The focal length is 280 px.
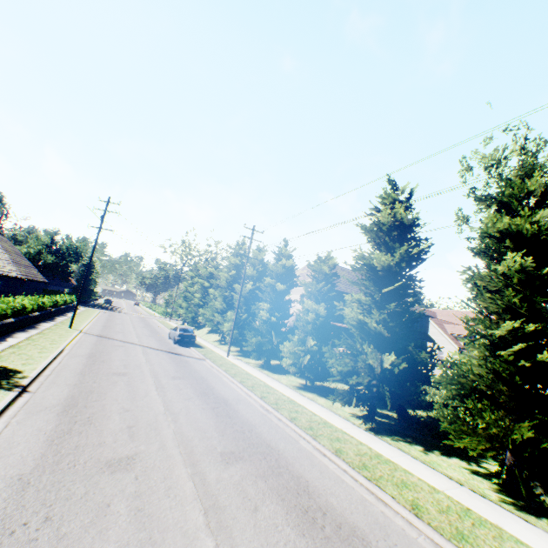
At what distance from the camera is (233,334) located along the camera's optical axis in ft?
86.5

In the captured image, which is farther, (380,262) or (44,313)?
(44,313)

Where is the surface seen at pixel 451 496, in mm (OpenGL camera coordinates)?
(4738, -5962, -7483)

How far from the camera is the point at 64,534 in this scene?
4311mm

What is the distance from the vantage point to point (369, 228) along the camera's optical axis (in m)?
14.8

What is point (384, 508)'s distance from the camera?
259 inches

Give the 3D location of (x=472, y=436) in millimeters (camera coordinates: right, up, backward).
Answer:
(6146, -5030, -8635)

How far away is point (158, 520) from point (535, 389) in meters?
10.5

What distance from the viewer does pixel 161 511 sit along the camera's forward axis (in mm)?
5142

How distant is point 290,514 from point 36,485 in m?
4.89

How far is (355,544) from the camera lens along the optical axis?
17.2 ft

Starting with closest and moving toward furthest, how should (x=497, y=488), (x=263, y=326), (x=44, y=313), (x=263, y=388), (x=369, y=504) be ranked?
(x=369, y=504), (x=497, y=488), (x=263, y=388), (x=263, y=326), (x=44, y=313)

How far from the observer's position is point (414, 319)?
1306cm

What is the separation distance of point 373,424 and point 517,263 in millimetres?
8876

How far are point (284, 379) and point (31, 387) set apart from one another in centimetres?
1364

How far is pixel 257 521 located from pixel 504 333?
8924 millimetres

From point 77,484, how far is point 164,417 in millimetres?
3929

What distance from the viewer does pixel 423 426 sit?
44.9ft

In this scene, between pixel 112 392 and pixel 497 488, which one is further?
pixel 112 392

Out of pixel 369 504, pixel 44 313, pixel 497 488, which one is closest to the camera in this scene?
pixel 369 504

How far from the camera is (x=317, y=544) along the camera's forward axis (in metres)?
5.06

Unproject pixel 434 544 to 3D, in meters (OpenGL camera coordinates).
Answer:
(3.25, -5.49, -5.66)

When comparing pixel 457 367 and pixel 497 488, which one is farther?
pixel 457 367
